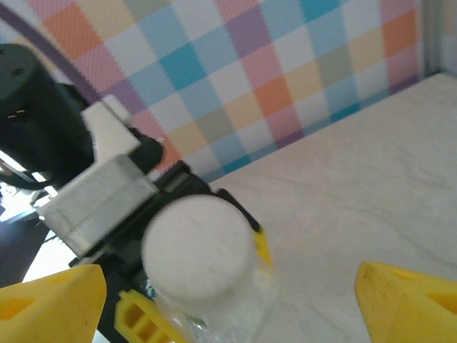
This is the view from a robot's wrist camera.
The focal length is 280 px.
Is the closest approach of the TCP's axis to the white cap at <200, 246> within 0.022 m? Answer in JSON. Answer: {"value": true}
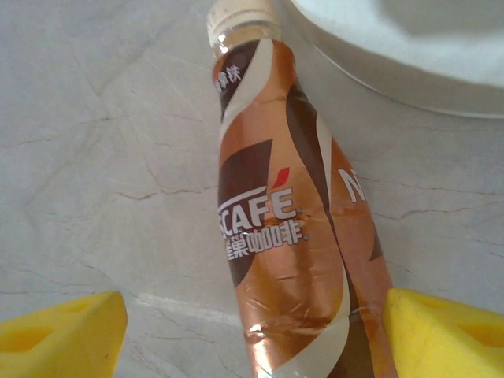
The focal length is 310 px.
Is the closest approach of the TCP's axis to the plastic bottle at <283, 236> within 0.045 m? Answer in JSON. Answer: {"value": true}
